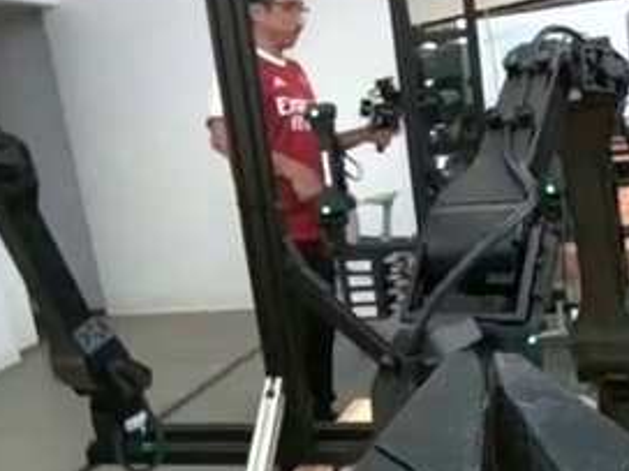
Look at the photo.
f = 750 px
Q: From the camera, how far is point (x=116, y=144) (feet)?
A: 14.0 ft
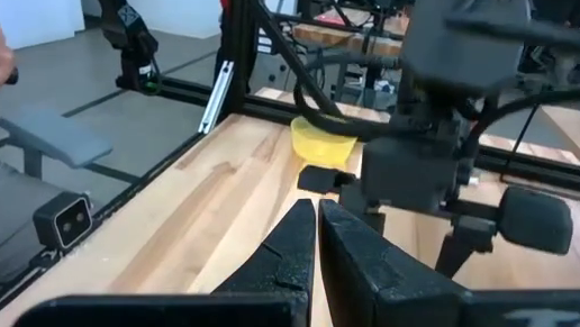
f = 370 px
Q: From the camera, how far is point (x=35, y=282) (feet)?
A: 1.2 ft
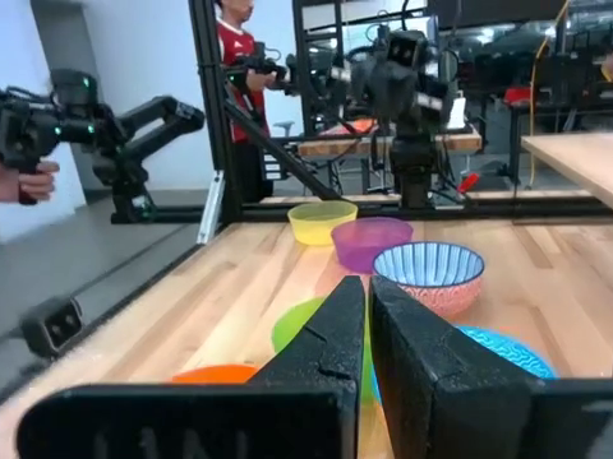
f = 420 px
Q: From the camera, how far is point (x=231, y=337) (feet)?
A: 1.5 ft
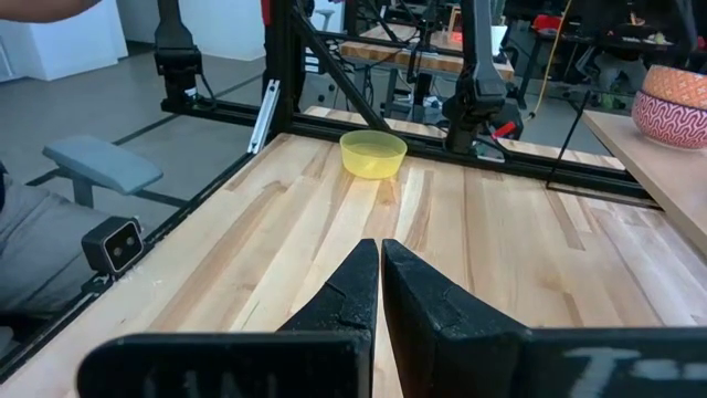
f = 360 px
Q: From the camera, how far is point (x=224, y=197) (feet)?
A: 1.8 ft
